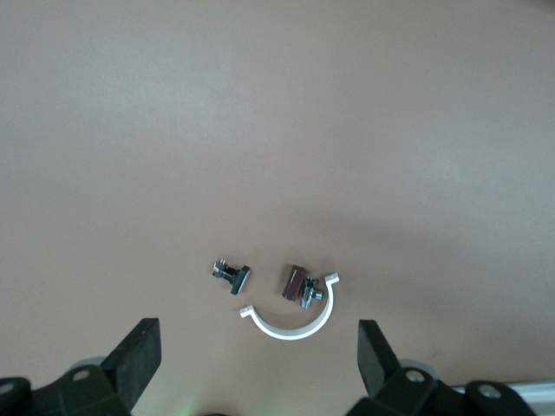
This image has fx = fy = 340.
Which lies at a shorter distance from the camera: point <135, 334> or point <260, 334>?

Point <135, 334> is closest.

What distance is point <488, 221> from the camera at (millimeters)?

Somewhere near 632 millimeters.

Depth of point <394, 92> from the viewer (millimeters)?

It's 590 millimeters away.

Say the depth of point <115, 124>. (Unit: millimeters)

593 millimeters.

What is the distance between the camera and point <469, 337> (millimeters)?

Approximately 672 millimeters.

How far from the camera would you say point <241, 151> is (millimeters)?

604 millimeters or so.

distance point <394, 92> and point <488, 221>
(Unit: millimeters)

Around 303 millimeters, point to point.

